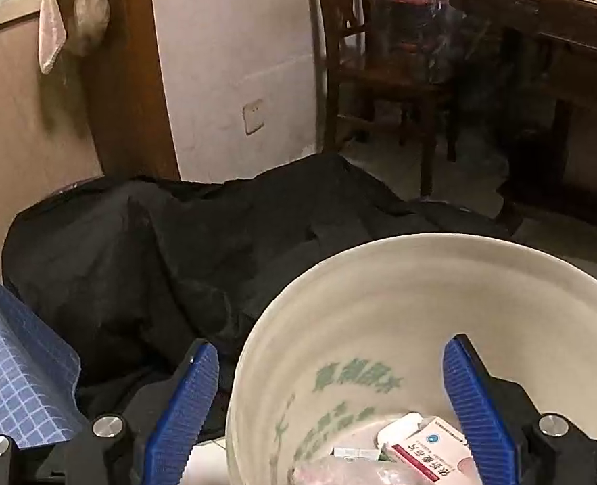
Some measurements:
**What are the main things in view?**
A gripper, a pale bucket with small packages inside, a large black cloth, a blue checked surface, a wooden chair and a wall with an outlet plate.

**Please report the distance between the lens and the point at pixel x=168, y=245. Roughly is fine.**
75cm

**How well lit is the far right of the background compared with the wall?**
It is darker and more shadowed.

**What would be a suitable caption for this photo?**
A gripper with blue pads reaches over an open bucket holding a few small items, with a black cloth behind it.

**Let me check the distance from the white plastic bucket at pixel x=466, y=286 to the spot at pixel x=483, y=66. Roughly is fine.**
139cm

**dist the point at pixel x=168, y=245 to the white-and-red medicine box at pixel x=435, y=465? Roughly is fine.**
59cm

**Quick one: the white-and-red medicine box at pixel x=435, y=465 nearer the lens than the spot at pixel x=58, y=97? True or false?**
true

